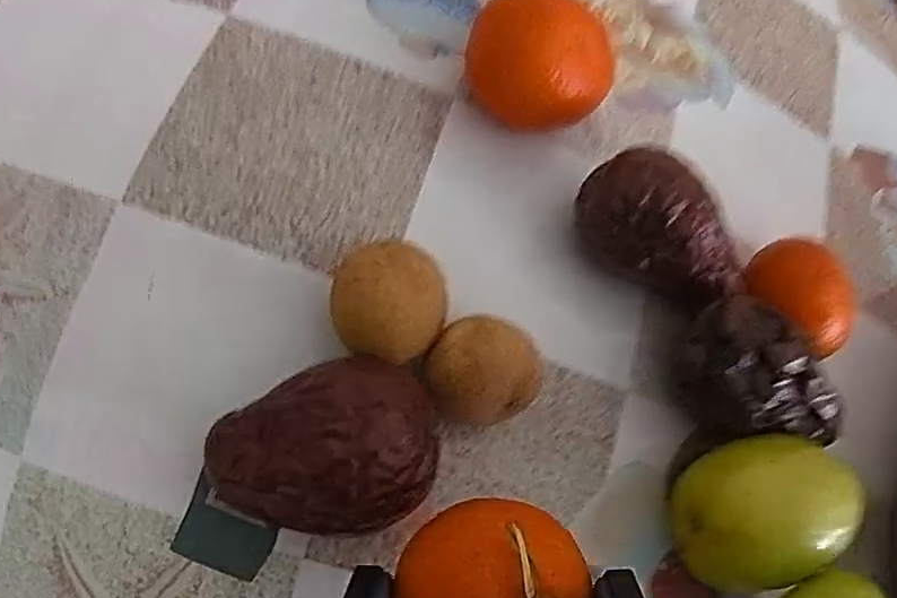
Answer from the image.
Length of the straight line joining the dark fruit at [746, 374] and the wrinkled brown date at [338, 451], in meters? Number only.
0.092

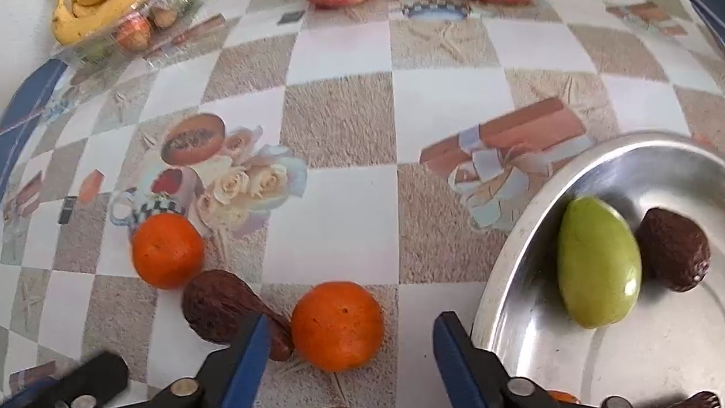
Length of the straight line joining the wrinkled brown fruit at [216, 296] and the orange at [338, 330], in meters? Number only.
0.053

